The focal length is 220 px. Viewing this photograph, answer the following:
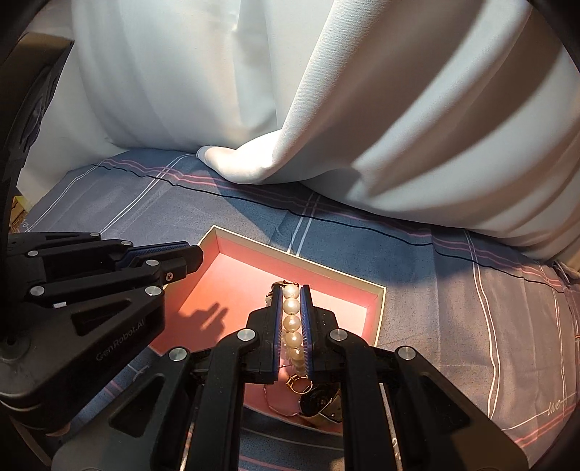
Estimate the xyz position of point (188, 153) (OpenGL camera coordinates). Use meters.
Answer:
(-0.230, 0.184, -0.450)

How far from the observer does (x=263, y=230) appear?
303 millimetres

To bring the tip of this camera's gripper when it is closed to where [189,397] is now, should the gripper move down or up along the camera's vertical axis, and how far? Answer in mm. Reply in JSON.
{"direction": "down", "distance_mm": 17}

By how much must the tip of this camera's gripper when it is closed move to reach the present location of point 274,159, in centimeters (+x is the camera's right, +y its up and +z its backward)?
(-1.5, 10.5, -6.8)

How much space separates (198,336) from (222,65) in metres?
0.36

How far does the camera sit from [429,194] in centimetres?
21.9

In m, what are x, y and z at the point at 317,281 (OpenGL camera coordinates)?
(0.031, -0.051, -0.236)

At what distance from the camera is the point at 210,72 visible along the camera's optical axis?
256mm

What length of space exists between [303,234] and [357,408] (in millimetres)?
267

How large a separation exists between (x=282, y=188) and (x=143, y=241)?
238 mm

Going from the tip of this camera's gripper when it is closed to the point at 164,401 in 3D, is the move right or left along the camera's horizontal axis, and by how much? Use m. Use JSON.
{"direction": "left", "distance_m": 0.036}

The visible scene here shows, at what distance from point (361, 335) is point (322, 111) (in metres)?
0.22

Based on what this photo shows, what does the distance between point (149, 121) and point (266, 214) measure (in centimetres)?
32.7

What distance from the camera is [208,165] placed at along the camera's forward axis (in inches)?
14.69

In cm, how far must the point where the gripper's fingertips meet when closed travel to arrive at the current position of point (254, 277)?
13.3

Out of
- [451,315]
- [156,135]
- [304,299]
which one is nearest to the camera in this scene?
[304,299]

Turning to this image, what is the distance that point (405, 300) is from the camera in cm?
23.8

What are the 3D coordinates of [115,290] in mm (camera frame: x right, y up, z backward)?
(-70, -22, -67)

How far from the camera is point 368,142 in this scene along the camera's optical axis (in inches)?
7.53

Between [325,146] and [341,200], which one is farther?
[341,200]

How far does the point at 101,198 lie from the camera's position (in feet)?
1.11

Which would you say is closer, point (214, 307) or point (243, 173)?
point (214, 307)

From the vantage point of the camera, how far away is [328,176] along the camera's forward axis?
28.2cm

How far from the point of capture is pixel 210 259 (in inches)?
10.03

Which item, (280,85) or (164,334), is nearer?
(164,334)

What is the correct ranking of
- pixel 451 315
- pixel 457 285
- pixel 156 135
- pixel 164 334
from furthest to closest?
pixel 156 135, pixel 457 285, pixel 451 315, pixel 164 334

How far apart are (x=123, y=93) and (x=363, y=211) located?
49.6 centimetres
